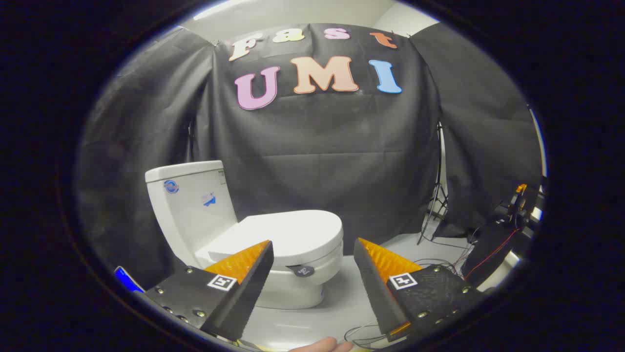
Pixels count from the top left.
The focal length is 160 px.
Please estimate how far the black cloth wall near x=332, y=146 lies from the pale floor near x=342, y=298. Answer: Roughly 850 millimetres.
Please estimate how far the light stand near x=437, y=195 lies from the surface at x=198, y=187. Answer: Roughly 1374 millimetres.
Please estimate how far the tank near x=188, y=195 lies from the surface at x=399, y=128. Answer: Roughly 1032 millimetres.
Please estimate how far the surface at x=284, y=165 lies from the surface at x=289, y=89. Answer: Roughly 507 millimetres.
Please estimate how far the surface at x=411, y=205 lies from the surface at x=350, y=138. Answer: Roughly 613 millimetres.
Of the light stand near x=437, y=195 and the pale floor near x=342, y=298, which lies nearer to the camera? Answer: The pale floor.
